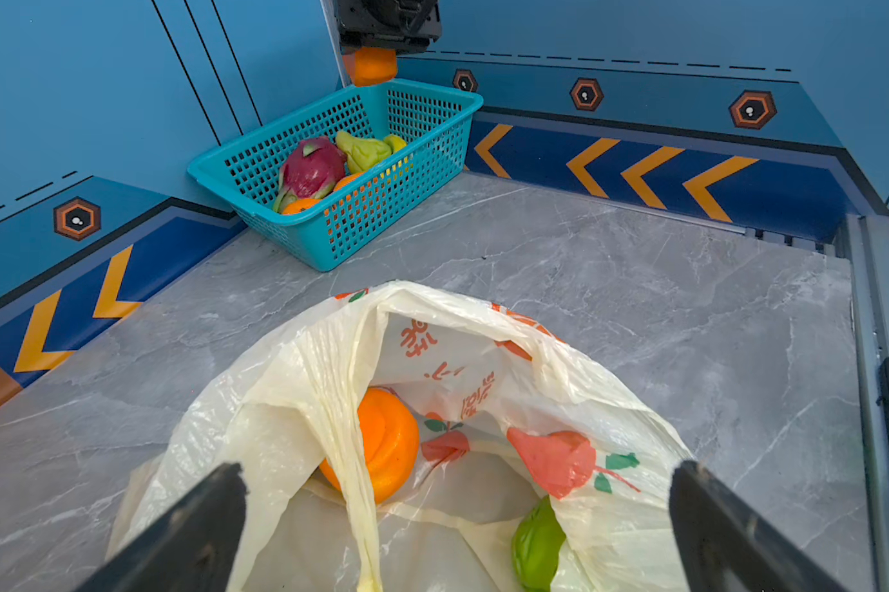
Q: In pixel coordinates, is x of the green fruit located at 540,535 minus x of the orange located at 385,417 positive or negative? Answer in JSON.
A: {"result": "positive"}
Q: From the camera's view, which of the two is not the rightmost: the green fruit located at 540,535 or the orange located at 385,417? Answer in JSON.
A: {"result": "the orange"}
